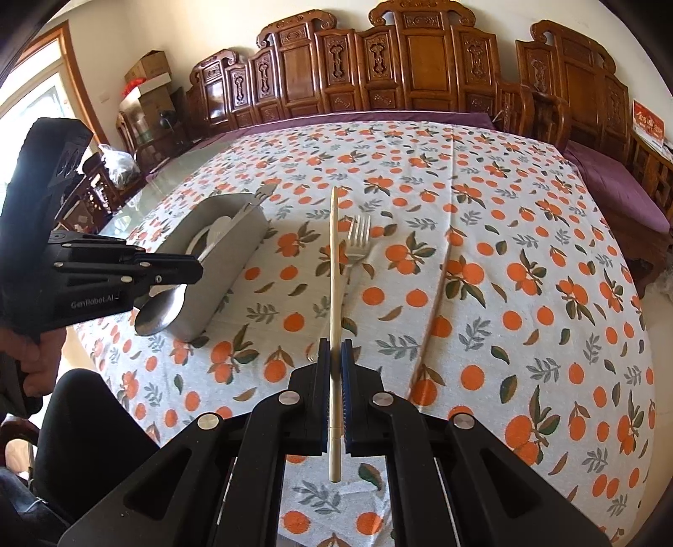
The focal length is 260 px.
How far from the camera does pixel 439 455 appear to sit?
0.06 metres

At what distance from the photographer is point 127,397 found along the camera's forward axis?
0.22 m

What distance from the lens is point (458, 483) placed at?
50mm

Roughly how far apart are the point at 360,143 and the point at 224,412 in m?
0.55

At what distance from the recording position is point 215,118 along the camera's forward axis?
1474mm

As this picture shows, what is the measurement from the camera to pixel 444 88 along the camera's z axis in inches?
34.69

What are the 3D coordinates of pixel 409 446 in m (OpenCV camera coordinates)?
(0.020, 0.044, 0.058)

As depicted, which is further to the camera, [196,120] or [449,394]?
[196,120]

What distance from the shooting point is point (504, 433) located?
141mm

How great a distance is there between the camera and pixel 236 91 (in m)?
1.28

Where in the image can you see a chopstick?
[335,261]

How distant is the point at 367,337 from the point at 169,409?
216mm

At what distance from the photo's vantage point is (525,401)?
0.15 meters

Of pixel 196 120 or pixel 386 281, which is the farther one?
pixel 196 120

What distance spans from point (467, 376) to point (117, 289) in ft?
0.80

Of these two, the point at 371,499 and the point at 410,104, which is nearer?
the point at 371,499

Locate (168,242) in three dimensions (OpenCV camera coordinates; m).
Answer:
(-0.238, -0.060, 0.311)

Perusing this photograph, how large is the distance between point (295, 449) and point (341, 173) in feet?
1.41
